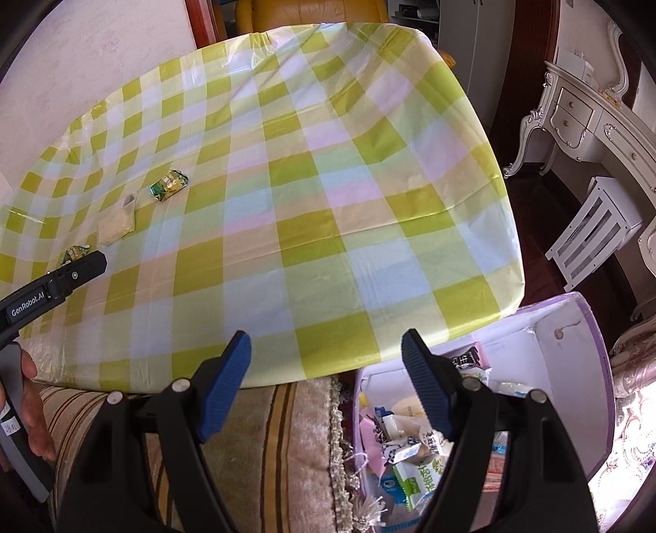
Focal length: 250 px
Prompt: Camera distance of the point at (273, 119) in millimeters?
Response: 345

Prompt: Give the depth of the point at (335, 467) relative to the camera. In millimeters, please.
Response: 131

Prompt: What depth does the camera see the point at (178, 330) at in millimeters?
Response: 190

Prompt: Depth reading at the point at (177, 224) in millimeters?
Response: 258

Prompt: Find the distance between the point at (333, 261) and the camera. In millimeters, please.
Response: 214

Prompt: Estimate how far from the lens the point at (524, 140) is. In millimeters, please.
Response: 893

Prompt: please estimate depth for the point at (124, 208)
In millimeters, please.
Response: 259

